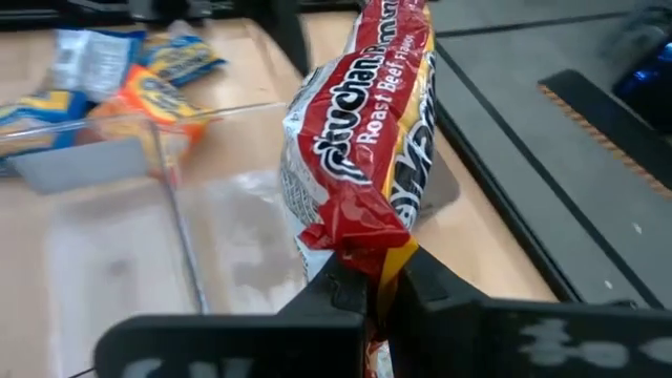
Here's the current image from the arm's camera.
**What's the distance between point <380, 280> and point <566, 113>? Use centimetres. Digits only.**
254.2

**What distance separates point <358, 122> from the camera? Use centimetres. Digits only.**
9.5

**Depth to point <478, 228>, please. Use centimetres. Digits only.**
48.8

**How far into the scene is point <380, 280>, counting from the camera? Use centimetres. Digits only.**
7.9

